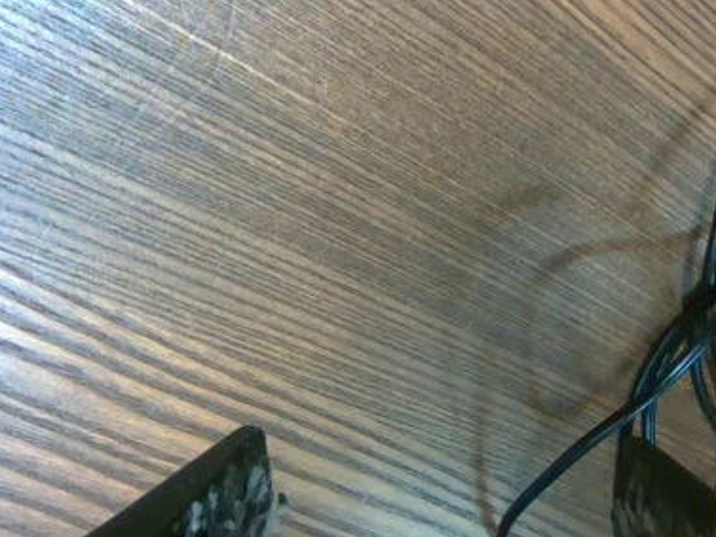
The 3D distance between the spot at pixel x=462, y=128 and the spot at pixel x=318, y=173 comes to 3.8 cm.
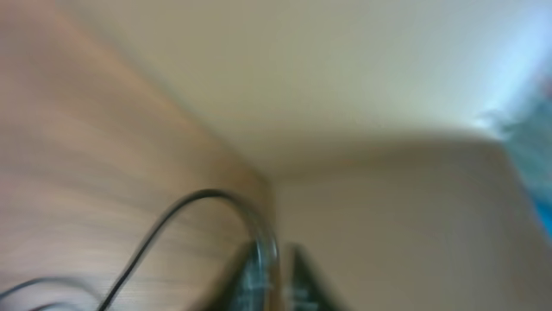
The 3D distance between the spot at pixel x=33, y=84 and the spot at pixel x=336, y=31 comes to 42.2 cm.
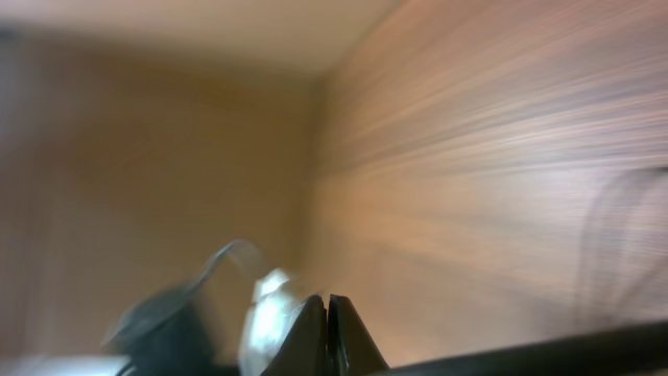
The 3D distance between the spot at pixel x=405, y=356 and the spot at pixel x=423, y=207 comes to 20.1 cm.
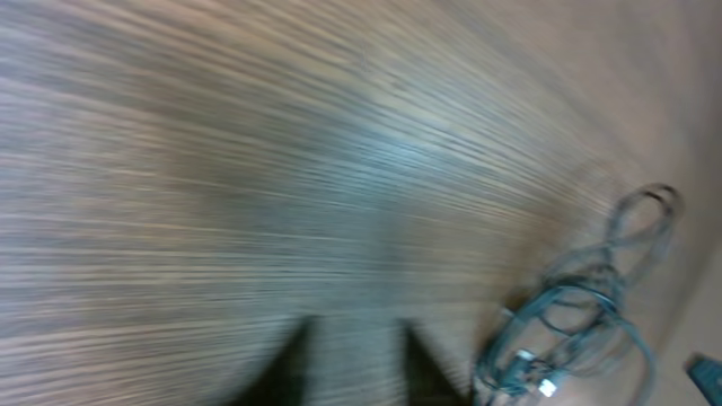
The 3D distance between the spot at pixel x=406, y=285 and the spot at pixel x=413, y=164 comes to 6.4 cm.
